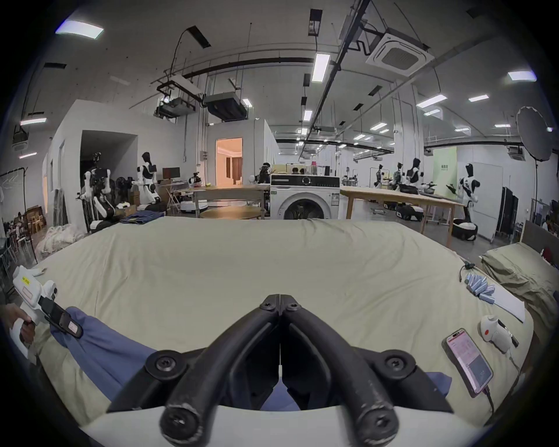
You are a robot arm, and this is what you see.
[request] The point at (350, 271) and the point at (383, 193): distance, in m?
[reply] 1.163
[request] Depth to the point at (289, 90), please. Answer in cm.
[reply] 619.4
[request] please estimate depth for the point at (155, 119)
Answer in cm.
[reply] 369.1
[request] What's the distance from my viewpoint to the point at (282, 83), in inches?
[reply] 220.1
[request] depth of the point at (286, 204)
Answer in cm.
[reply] 137.4
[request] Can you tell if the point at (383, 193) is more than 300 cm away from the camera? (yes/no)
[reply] no
